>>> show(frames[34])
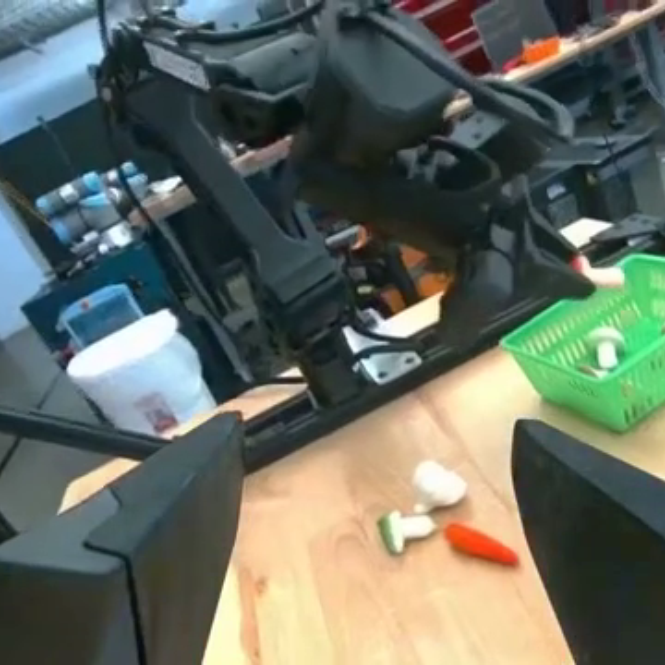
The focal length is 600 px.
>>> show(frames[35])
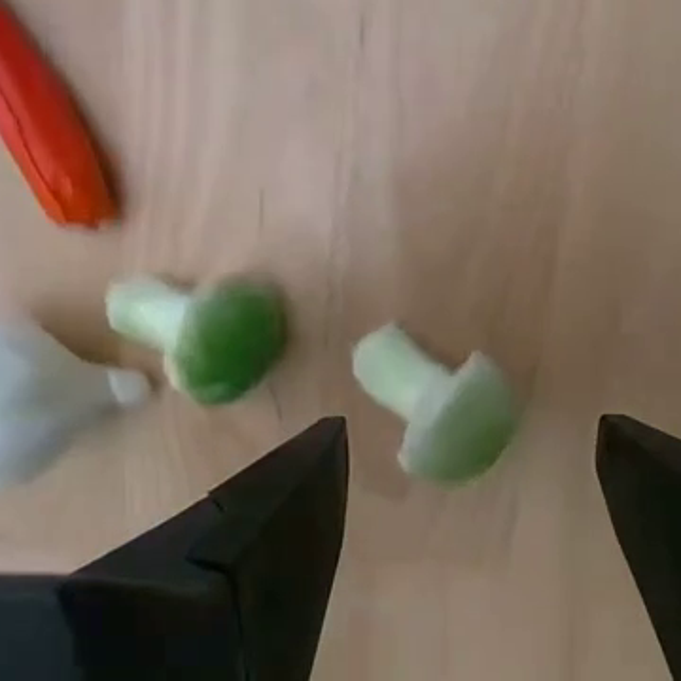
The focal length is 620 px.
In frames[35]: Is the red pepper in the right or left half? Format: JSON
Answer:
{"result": "left"}
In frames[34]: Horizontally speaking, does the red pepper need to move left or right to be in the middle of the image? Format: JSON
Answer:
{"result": "left"}
